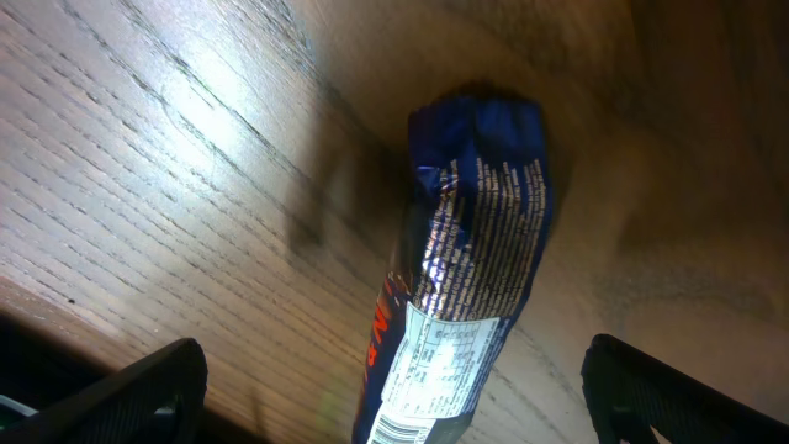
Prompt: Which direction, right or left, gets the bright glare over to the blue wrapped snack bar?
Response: Right.

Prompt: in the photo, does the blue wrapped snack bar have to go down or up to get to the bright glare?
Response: Up.

